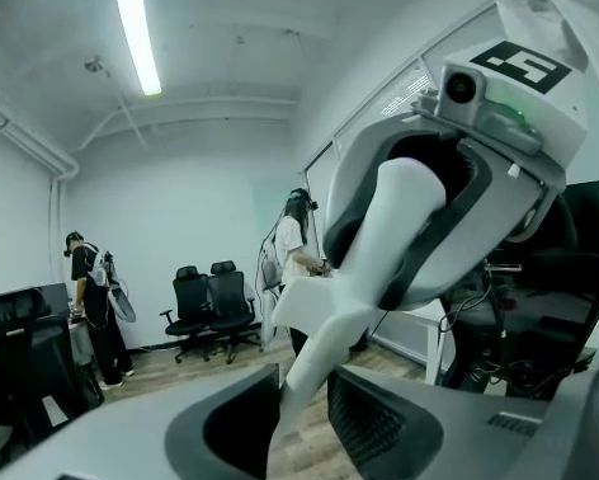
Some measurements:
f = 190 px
Relative to the camera, point (447, 347) sits at a depth of one hundred eleven centimetres.
Relative to point (349, 116), point (182, 337) is further back by fifty-one centimetres.
Point (349, 116) lies at a distance from point (292, 183) of about one hundred fifty-two centimetres.
Looking through the camera, point (193, 361) is about one hundred eighty-seven centimetres away.
The depth of point (319, 125) is two hundred forty-nine centimetres.
The range from the camera to point (303, 136) is two hundred ninety centimetres.
In this image, the depth of point (292, 183) is roughly three hundred nineteen centimetres.
